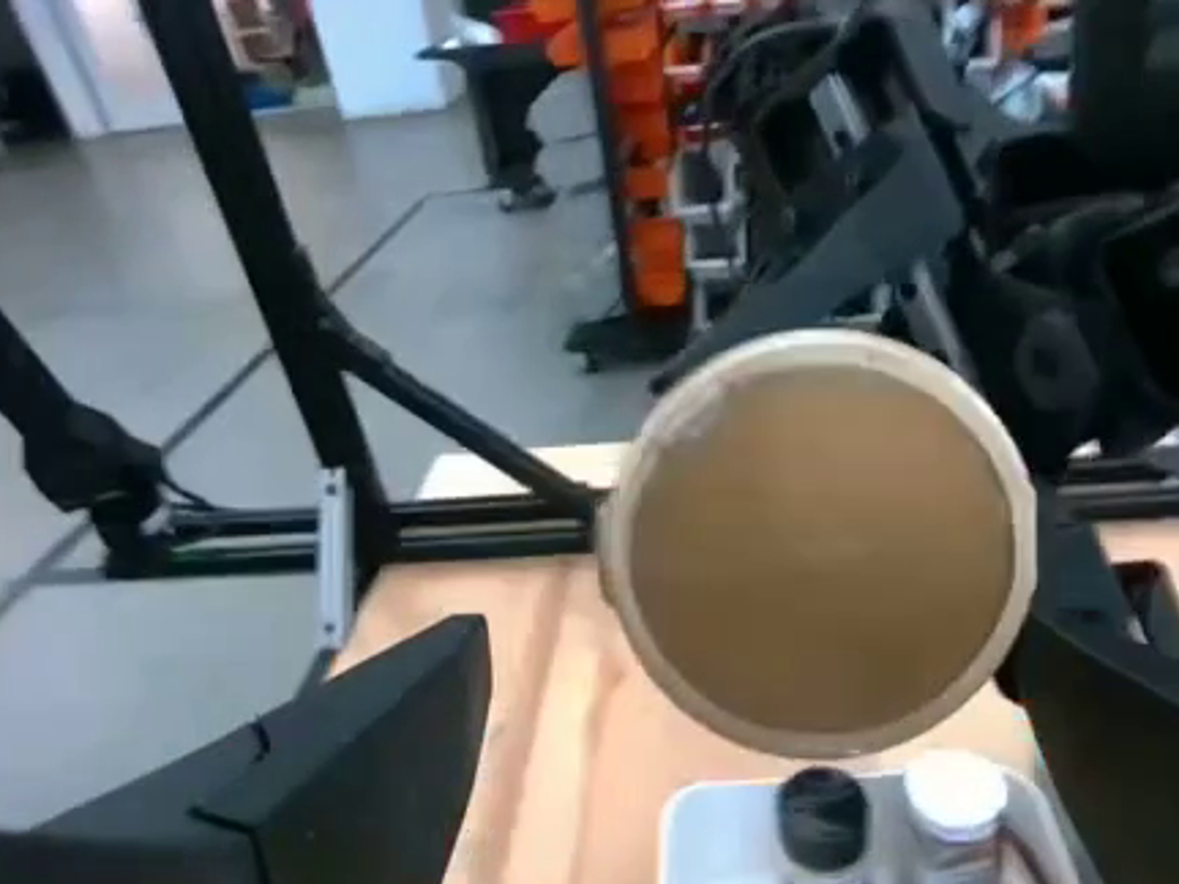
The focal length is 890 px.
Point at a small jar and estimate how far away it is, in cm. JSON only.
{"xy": [956, 789], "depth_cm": 42.1}
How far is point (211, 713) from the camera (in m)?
1.91
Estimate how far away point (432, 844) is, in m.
0.09
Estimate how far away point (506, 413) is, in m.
2.77
